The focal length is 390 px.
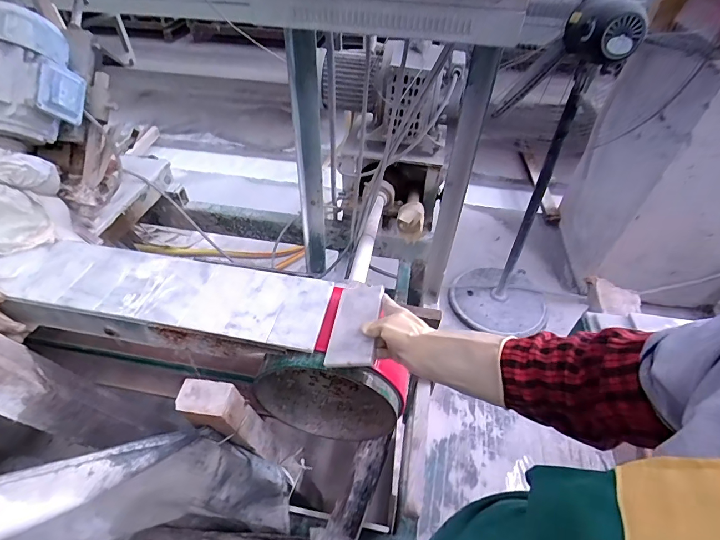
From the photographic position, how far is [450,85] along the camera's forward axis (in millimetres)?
969

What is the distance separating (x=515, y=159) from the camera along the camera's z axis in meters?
2.520

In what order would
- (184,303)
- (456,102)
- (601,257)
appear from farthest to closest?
(601,257) > (456,102) > (184,303)

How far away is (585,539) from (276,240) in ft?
3.993

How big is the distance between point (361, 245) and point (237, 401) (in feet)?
1.682

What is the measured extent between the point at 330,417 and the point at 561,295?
127.3cm

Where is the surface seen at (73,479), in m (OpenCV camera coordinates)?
(-0.407, 0.297, 0.556)

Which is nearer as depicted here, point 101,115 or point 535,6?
point 101,115

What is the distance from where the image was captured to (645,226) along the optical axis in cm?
137.3

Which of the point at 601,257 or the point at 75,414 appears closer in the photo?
the point at 75,414

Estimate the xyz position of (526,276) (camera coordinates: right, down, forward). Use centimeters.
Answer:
(75.1, 3.1, 176.3)

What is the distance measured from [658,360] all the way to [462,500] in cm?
104.5

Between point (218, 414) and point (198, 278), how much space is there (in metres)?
0.249

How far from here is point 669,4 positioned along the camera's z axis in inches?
44.01

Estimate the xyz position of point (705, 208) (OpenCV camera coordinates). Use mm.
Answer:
(1145, -205, 1296)

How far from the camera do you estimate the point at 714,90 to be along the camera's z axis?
1063mm

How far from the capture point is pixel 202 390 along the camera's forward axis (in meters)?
0.572

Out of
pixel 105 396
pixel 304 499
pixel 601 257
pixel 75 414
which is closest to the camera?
pixel 75 414

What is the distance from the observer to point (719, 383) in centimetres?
20.6

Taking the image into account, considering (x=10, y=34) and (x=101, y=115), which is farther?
(x=101, y=115)

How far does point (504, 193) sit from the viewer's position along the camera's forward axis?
96.22 inches

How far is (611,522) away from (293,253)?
1707 mm

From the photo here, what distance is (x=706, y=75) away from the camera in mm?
1094
